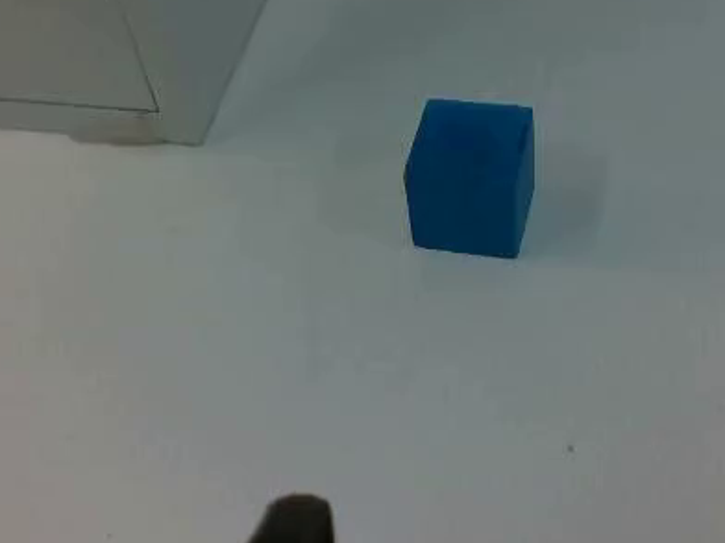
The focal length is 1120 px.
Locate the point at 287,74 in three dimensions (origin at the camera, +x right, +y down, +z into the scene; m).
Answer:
(-0.041, -0.108, 0.618)

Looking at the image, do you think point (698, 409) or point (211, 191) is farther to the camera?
point (211, 191)

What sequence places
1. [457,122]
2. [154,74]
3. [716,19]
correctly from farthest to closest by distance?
[716,19] > [154,74] > [457,122]

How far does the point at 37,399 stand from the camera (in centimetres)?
49.6

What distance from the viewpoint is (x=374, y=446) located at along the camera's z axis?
46.1cm

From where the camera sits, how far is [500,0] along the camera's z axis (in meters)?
0.64

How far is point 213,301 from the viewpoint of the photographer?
520 mm

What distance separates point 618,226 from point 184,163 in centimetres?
22.2

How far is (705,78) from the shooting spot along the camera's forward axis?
0.58 metres

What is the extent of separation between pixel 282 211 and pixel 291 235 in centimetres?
1.8

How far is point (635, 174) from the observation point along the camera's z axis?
0.54 m

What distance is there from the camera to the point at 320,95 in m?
0.60

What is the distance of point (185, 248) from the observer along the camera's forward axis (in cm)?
54.4

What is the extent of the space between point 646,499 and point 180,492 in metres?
0.18

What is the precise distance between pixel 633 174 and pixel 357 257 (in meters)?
0.14

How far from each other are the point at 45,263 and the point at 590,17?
31.8cm

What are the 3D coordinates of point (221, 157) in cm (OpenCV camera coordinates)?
(-7.3, -5.9, 58.1)

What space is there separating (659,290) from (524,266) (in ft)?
0.20

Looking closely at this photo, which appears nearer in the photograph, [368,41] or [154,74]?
[154,74]

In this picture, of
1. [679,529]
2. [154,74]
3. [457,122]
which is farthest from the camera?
[154,74]

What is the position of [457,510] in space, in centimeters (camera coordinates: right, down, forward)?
(3.7, 9.3, 43.9)

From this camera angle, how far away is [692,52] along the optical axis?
59.2 cm

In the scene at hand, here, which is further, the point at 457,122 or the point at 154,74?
the point at 154,74
